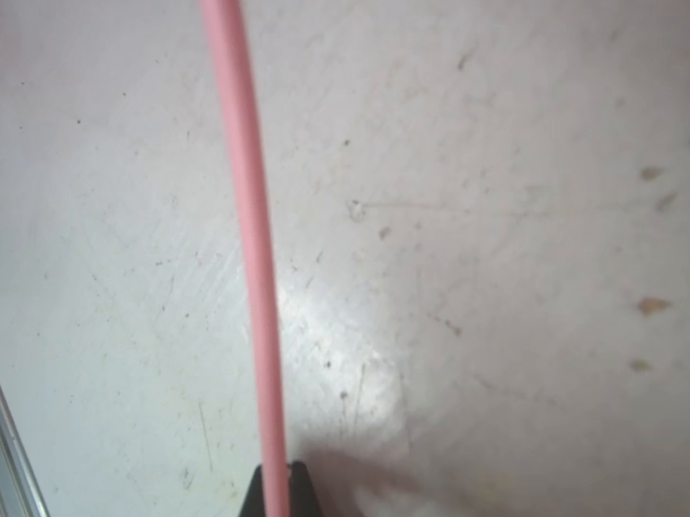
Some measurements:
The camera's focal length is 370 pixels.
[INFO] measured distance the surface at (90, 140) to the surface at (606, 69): 17.1 cm
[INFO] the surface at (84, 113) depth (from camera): 14.8 cm
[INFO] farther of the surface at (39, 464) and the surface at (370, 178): The surface at (39, 464)
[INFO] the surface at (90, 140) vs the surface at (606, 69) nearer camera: The surface at (606, 69)
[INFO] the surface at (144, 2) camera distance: 13.1 cm
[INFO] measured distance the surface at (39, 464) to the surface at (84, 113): 16.5 cm
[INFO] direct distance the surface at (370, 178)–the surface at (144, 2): 11.5 cm
